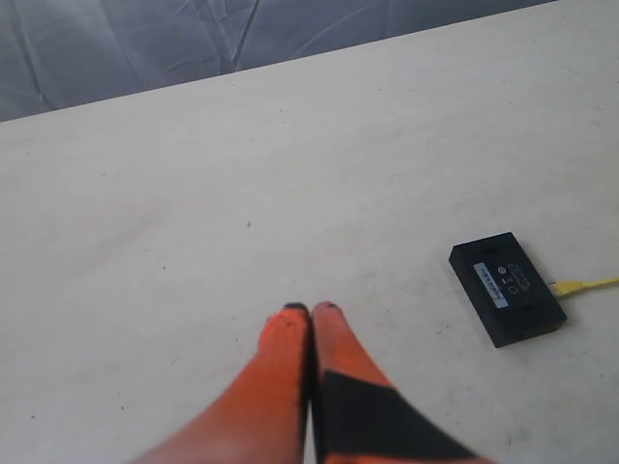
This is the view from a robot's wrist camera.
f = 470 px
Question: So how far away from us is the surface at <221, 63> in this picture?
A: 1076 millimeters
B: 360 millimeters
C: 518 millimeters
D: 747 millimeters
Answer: D

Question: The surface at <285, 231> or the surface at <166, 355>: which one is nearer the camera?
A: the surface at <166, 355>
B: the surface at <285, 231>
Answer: A

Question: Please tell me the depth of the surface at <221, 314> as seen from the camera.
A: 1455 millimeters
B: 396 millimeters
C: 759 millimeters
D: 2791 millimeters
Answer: B

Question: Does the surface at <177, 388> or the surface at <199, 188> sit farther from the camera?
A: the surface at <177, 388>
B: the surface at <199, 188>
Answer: B

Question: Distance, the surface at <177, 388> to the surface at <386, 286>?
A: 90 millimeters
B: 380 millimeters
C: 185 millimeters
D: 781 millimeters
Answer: C

